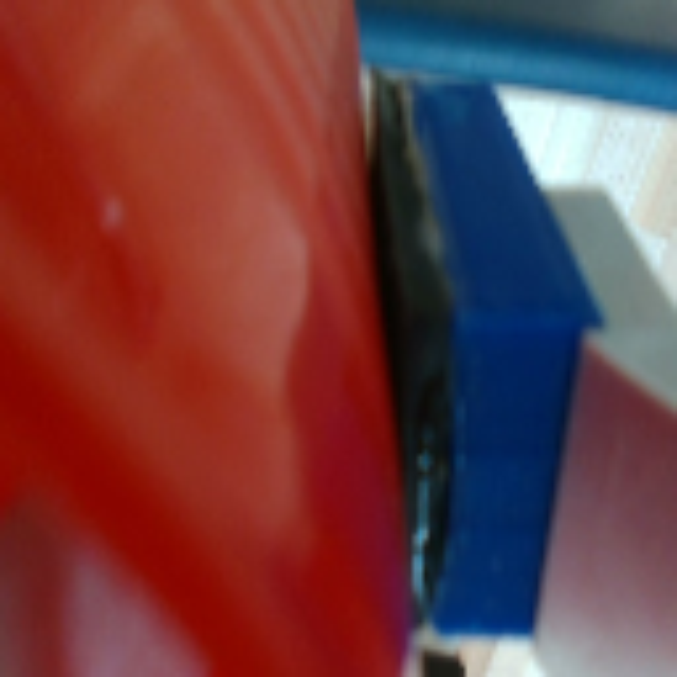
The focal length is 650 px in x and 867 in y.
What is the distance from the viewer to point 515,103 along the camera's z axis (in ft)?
1.337

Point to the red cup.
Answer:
(171, 346)

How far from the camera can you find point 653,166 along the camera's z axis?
42.1cm

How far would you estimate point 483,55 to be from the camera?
26.4cm

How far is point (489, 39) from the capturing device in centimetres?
26.2

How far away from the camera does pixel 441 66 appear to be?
0.868 ft

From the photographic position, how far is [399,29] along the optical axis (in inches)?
10.35

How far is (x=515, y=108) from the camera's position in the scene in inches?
16.08

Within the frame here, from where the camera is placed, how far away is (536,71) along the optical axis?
0.262 m

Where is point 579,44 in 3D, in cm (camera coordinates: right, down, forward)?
(9.5, -8.7, 26.2)
